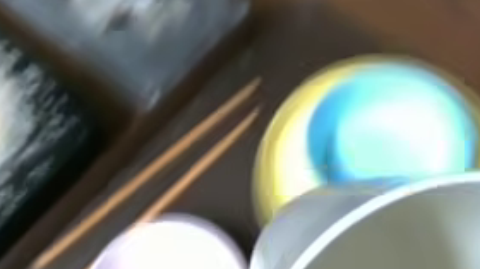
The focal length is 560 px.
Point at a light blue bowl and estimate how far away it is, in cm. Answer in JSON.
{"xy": [391, 132], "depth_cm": 44.6}
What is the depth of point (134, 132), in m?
0.484
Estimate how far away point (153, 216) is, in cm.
45.4
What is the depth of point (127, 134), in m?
0.484
